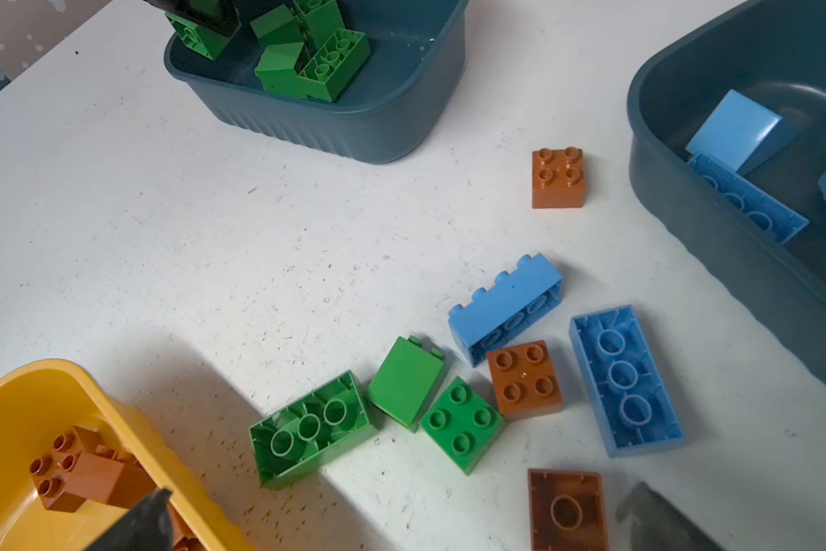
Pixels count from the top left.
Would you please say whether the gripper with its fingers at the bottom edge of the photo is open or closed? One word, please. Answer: Open
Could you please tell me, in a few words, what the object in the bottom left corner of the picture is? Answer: A yellow plastic container
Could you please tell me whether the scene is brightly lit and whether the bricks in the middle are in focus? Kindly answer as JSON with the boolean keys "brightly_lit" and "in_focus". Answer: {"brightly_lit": true, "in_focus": true}
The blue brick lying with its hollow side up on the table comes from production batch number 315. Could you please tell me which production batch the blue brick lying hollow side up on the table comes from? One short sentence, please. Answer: It comes from production batch number 315.
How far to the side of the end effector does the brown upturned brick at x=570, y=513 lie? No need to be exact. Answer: 8 cm to the right, roughly.
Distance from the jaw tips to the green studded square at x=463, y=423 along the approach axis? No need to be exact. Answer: 11 cm from the fingertips.
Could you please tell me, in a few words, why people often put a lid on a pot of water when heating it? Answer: To make it boil faster
